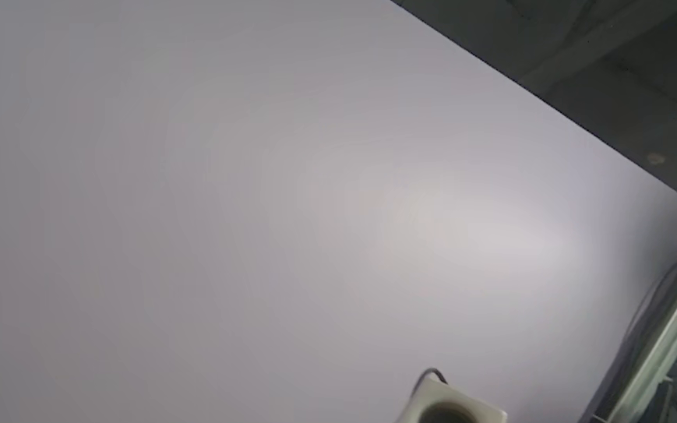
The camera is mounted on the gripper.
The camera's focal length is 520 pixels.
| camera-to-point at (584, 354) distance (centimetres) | 77.6 |
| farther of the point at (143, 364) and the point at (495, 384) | point at (495, 384) |
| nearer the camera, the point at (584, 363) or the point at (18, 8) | point at (18, 8) |
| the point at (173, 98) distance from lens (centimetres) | 68.0 |
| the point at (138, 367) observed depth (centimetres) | 63.0 |
